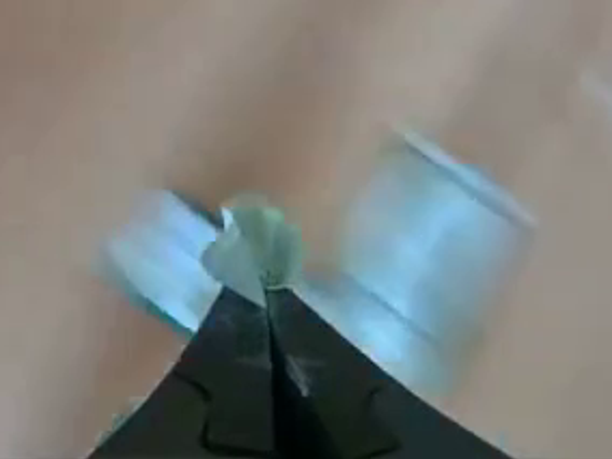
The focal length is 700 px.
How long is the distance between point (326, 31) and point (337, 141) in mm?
35

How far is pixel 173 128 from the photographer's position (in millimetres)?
214

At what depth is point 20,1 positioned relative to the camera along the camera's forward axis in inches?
8.08

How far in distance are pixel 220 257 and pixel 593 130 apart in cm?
12.6

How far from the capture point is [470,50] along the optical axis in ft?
0.753

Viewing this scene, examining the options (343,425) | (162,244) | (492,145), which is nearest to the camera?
(343,425)

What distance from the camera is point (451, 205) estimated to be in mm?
226

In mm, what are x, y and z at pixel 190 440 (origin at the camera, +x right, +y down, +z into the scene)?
(-10, 19, 62)

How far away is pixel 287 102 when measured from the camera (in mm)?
220

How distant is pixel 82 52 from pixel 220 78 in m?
0.044

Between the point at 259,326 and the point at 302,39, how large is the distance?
5.79 inches

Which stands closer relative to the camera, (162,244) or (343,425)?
(343,425)

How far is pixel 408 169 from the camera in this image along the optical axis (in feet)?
0.736

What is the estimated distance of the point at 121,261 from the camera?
0.209m

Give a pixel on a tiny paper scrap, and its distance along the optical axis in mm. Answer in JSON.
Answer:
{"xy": [257, 238], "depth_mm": 217}

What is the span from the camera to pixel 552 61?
0.768 ft

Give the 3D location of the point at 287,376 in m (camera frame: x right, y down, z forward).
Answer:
(-0.002, 0.017, 0.083)
